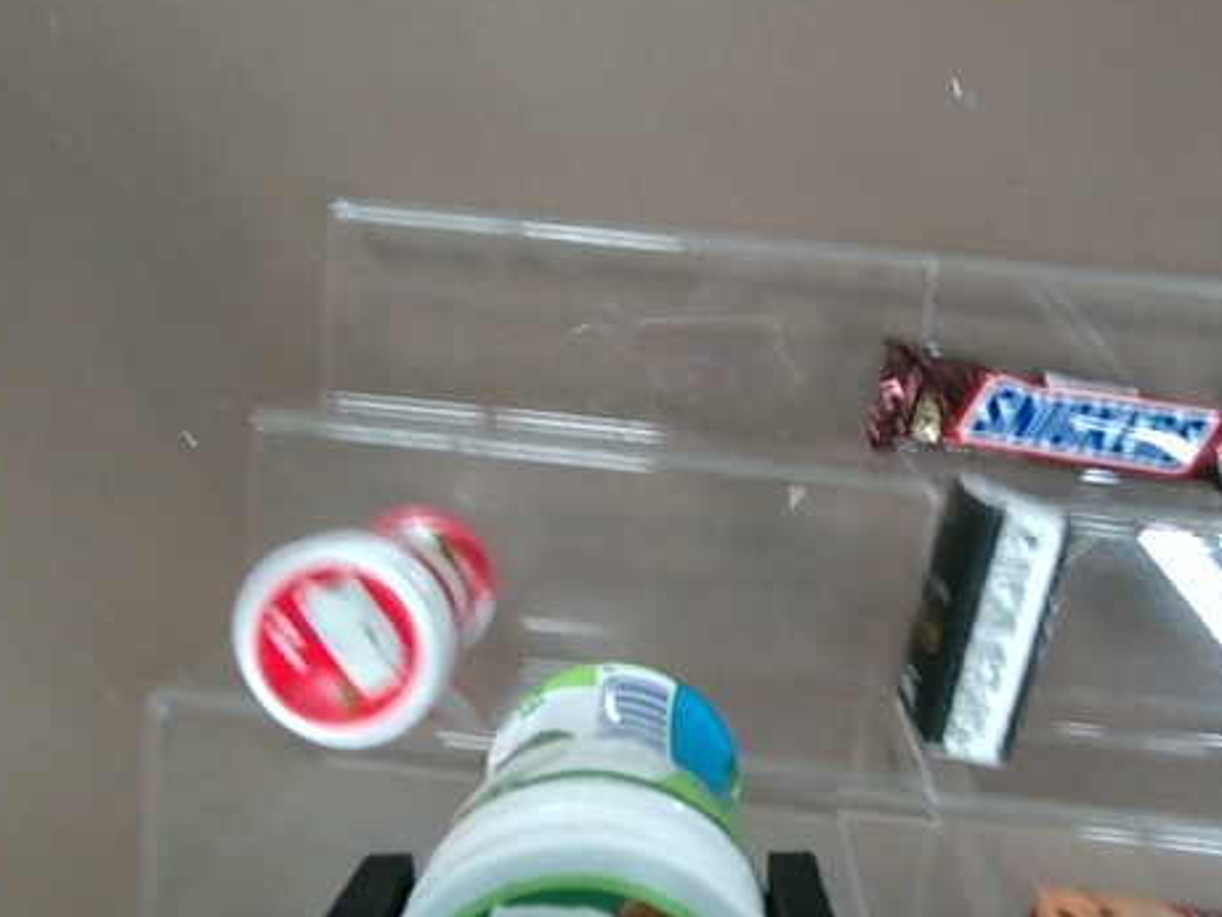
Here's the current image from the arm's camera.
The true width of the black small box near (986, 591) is 3.9 cm.
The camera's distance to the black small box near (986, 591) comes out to 28.8 cm.
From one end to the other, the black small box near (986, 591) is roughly 8.0 cm.
